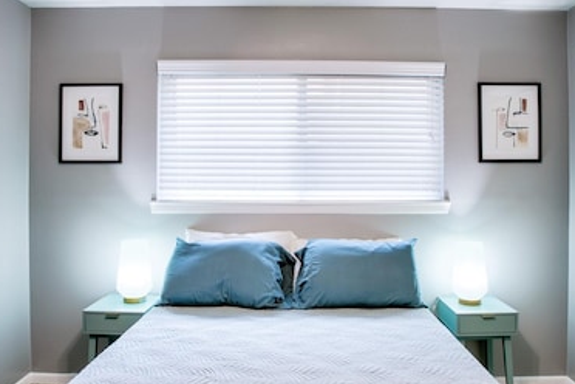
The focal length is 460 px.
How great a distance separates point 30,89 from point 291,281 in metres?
2.13

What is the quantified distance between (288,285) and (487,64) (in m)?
1.94

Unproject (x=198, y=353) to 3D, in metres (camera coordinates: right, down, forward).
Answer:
(-0.37, 0.68, 1.99)

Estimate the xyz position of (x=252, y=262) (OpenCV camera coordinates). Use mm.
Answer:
(-191, 390, 2591)

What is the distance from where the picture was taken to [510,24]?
9.72 feet

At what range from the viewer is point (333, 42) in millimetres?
2998

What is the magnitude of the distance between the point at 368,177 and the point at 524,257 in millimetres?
1158

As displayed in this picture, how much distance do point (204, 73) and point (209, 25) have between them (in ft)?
1.05

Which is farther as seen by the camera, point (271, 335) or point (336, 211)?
point (336, 211)

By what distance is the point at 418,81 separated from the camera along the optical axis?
3012 millimetres

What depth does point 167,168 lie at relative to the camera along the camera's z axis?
3.08 metres

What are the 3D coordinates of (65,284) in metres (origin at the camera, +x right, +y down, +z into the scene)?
(-1.47, 0.61, 3.11)

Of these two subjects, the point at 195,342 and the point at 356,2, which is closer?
the point at 195,342

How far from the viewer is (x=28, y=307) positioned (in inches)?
122

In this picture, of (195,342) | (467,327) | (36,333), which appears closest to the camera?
(195,342)

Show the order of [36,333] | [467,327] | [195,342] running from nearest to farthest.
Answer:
1. [195,342]
2. [467,327]
3. [36,333]

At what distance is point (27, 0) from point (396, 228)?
2794 millimetres

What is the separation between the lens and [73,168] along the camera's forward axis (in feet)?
10.1

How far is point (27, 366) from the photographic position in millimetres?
3102

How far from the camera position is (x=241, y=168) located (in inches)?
120

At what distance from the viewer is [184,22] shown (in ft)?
9.92

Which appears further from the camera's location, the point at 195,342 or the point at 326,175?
the point at 326,175

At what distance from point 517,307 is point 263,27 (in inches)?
98.2
